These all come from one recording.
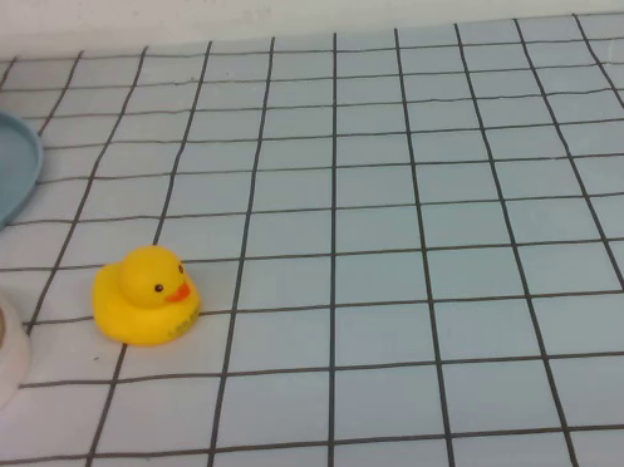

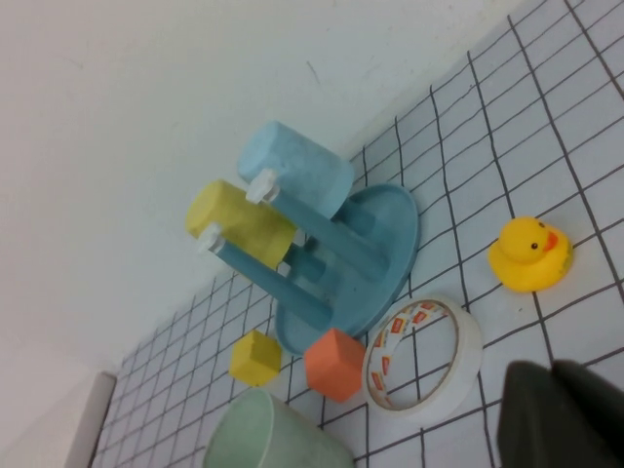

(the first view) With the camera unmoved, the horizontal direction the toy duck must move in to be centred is right.
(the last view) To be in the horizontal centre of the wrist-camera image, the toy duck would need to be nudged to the left.
